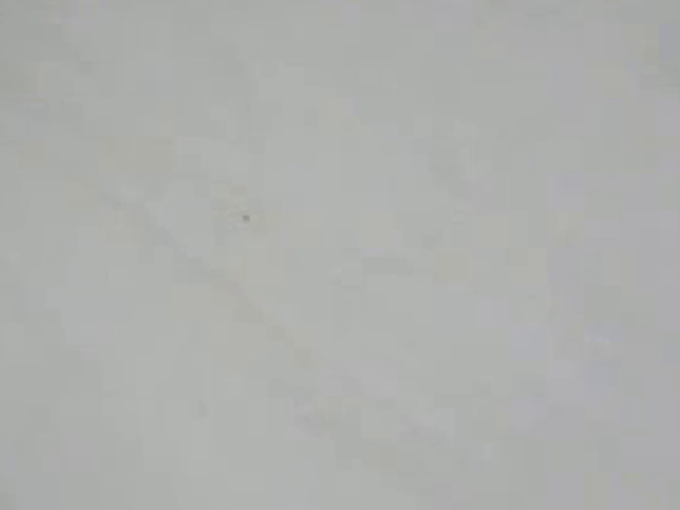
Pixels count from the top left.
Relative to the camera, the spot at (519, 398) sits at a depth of 26.3 cm.
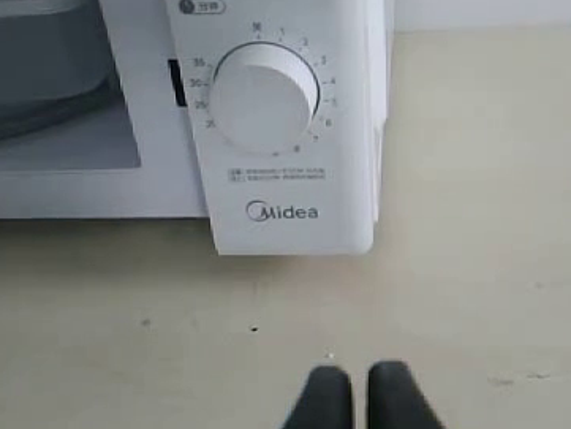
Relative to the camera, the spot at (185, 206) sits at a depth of 38.9 cm.
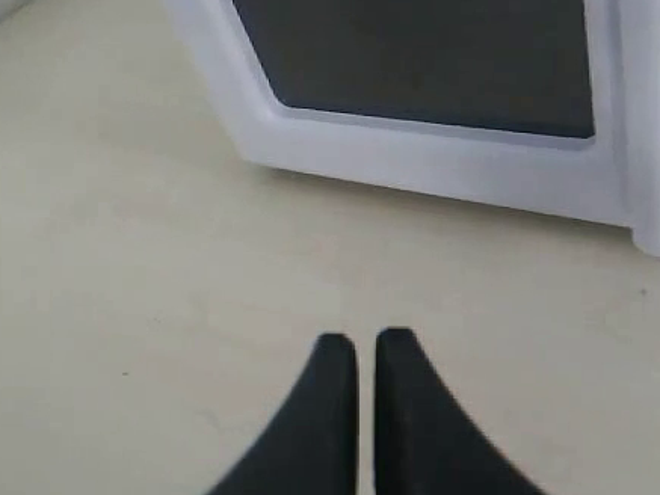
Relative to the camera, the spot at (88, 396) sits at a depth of 50.2 cm.
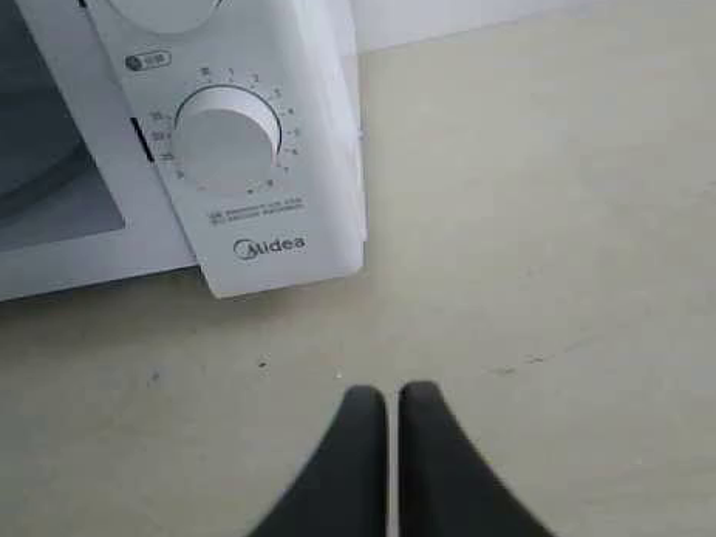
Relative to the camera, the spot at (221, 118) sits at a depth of 31.6 cm.
